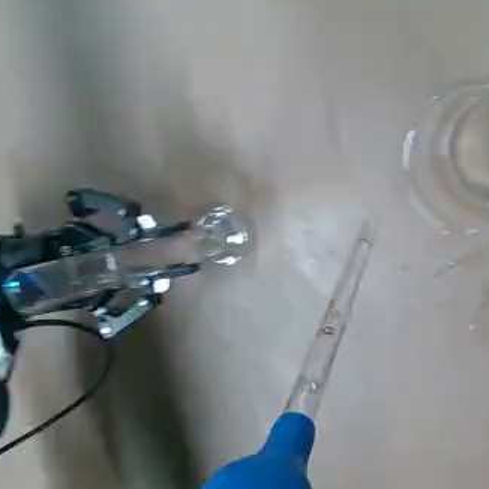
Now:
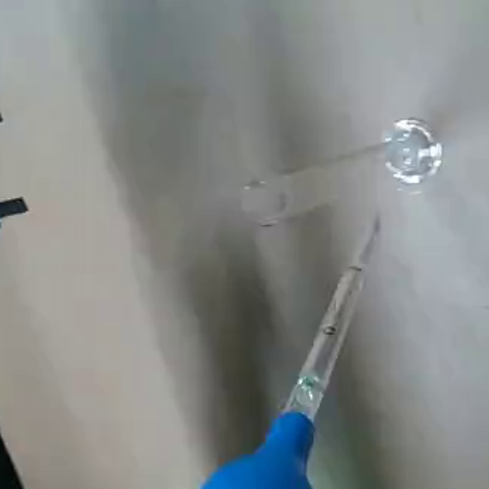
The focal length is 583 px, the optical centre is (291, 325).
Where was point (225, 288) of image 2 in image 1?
[57, 355]
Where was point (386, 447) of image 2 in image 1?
out of view
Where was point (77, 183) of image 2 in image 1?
out of view
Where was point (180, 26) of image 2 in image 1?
[5, 96]
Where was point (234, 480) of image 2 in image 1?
moved
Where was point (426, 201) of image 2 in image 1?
[239, 284]
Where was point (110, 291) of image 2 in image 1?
out of view
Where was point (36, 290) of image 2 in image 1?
out of view
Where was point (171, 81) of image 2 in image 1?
out of view
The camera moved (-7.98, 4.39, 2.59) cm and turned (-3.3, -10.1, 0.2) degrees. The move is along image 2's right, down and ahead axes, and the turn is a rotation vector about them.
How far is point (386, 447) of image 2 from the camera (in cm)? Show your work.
In image 1: out of view, so can't triangulate
Depth by eye ≈ 71.1 cm
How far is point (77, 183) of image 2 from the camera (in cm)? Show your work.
In image 1: out of view, so can't triangulate
Depth by eye ≈ 86.4 cm
